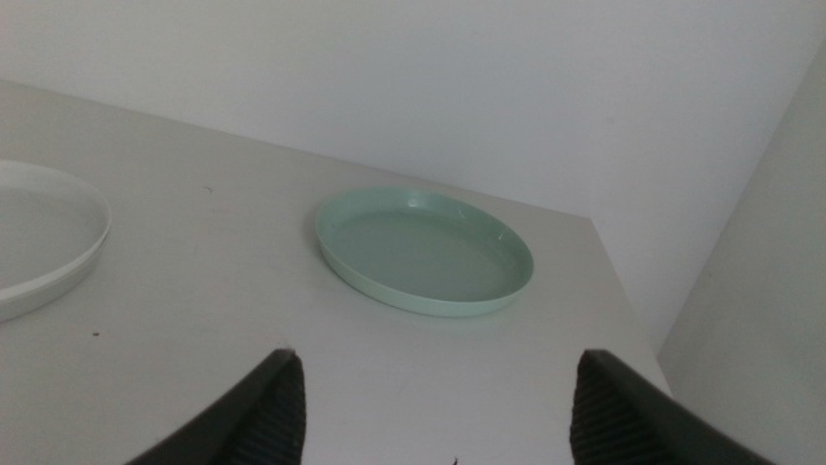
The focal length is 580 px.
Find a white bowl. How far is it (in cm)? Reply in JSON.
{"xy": [56, 213], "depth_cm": 43.3}
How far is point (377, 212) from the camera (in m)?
0.556
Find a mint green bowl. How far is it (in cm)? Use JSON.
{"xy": [414, 246], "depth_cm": 51.4}
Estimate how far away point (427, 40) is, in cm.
58.7
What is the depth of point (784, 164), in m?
0.591
